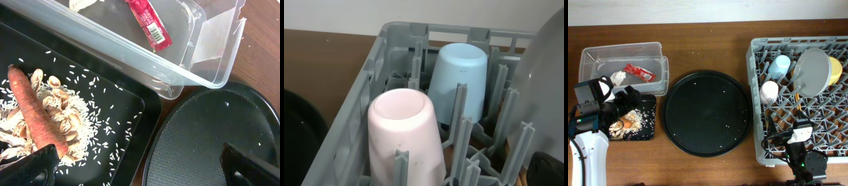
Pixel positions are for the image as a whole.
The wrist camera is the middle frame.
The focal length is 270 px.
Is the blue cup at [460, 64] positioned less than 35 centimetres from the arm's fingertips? yep
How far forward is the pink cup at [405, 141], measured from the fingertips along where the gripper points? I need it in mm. 98 millimetres
